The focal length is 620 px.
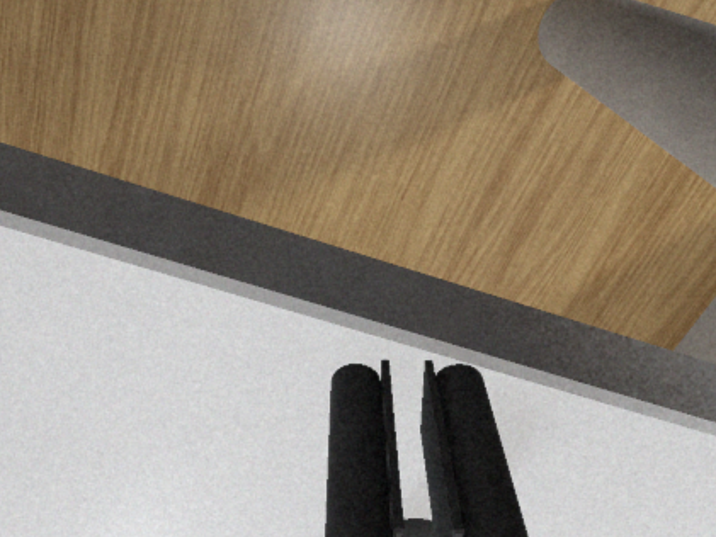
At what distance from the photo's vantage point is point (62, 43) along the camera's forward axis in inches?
26.67

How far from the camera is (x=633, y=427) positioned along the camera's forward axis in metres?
0.14

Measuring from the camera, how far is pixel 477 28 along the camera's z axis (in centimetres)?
68.5

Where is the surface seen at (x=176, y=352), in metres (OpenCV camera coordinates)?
(-0.037, 0.017, 0.124)

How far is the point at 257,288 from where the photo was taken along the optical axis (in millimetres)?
119

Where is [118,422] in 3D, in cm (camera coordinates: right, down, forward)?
(-5.3, 3.4, 13.4)

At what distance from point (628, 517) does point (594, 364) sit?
0.131 ft

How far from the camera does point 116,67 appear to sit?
2.274 ft

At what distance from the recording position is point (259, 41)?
2.244 feet

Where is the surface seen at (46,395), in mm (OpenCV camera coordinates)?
(-67, 27, 130)

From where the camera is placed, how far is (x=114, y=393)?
0.13m

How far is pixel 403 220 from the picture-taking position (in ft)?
2.64

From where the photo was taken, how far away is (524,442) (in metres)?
0.14
